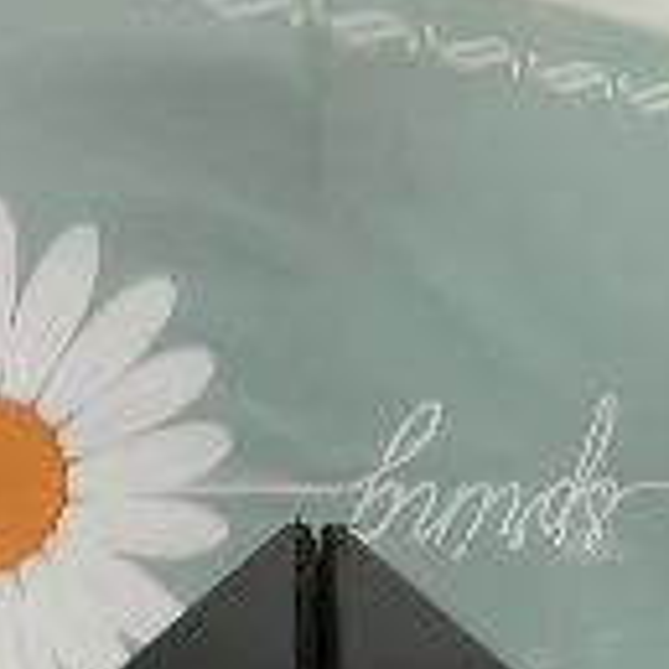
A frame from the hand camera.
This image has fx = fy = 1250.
Query: Say the depth of the spot at (339,189). Tell me briefly.
Result: Measured from the camera, the spot at (339,189) is 31.5cm away.
Query: Estimate the camera's range to the spot at (95,204). Tell me briefly.
Result: The scene depth at the spot at (95,204) is 28.1cm.
Query: From where this photo was taken, how far away is the spot at (106,339)? Use a full sentence.
Result: From where the picture was taken, the spot at (106,339) is about 28.3cm away.
Query: distance camera the spot at (656,469)
Tell me briefly.
Result: From the lens, the spot at (656,469) is about 37.8cm away.
Query: How far away from the viewer does the spot at (412,137) sit? Use a full sentence.
Result: In this image, the depth of the spot at (412,137) is roughly 32.7cm.
Query: Report the depth value at the spot at (536,536). Use a full sentence.
Result: The camera sees the spot at (536,536) at a depth of 35.2cm.
Query: Quick check: how far is the spot at (391,396) from the spot at (106,339)? Use a full sentence.
Result: Going straight from the spot at (391,396) to the spot at (106,339) covers 8.0cm.
Query: So how far away from us is the spot at (391,396) in this picture? Use a full sentence.
Result: The z-distance from the camera to the spot at (391,396) is 32.5cm.
